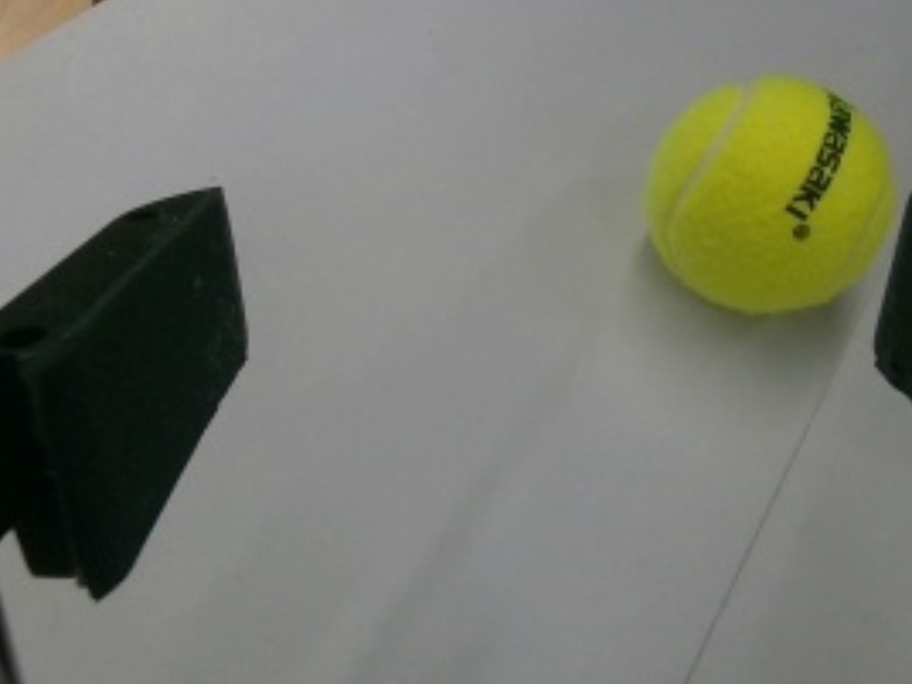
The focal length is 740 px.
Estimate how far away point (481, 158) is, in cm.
25.6
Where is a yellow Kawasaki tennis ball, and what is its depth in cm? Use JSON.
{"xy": [770, 178], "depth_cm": 18.2}
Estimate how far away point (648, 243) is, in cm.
24.2
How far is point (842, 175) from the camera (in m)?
0.182
